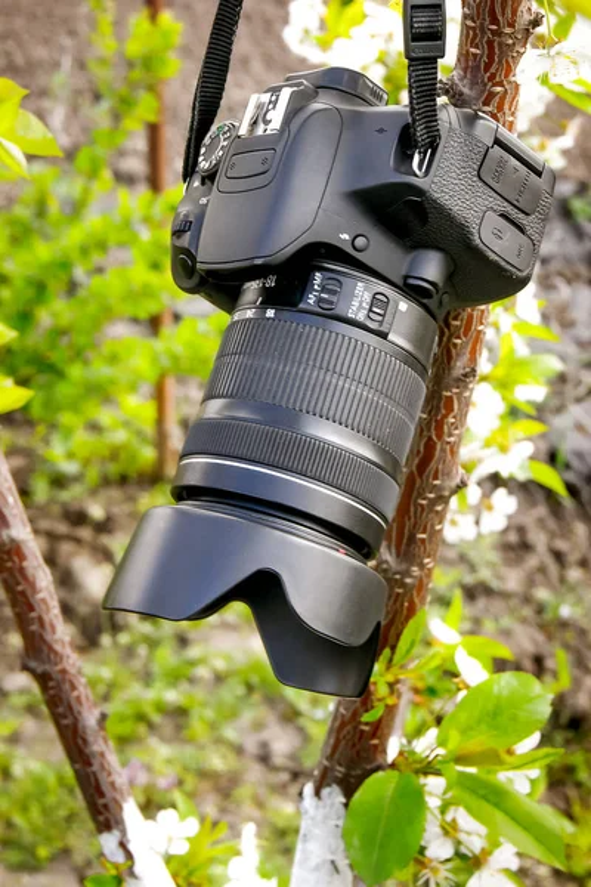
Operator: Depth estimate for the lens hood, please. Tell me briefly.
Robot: The depth at the lens hood is 513mm.
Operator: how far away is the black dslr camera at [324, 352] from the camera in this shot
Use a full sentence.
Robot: The black dslr camera at [324, 352] is at a depth of 504mm.
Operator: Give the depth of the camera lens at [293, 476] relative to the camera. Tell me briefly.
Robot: The depth at the camera lens at [293, 476] is 491mm.
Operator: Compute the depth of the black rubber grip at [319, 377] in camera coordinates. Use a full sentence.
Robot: As far as I can tell, the black rubber grip at [319, 377] is 501mm from the camera.
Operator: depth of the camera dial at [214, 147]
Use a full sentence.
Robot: In camera coordinates, the camera dial at [214, 147] has a depth of 545mm.
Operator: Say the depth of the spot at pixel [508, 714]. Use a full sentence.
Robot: The picture puts the spot at pixel [508, 714] at a depth of 523mm.
